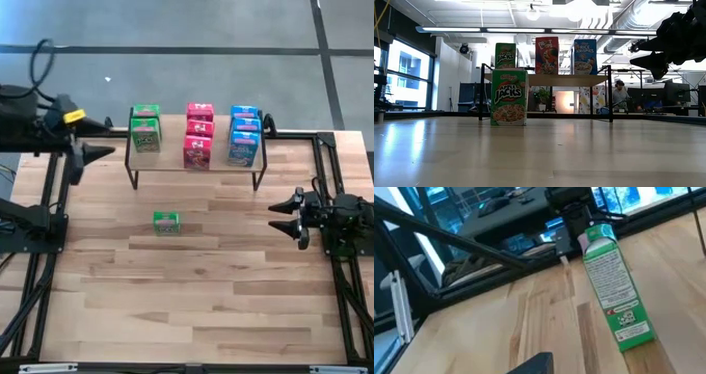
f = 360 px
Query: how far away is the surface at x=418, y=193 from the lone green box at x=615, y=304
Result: About 174.0 cm
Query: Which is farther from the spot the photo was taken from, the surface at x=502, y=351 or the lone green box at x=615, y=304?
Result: The surface at x=502, y=351
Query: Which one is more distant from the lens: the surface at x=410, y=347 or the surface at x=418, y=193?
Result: The surface at x=418, y=193
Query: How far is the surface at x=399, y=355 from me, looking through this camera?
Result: About 67.2 cm
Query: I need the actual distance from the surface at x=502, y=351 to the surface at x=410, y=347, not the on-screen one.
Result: About 23.7 cm
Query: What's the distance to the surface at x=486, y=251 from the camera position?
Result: About 75.1 cm
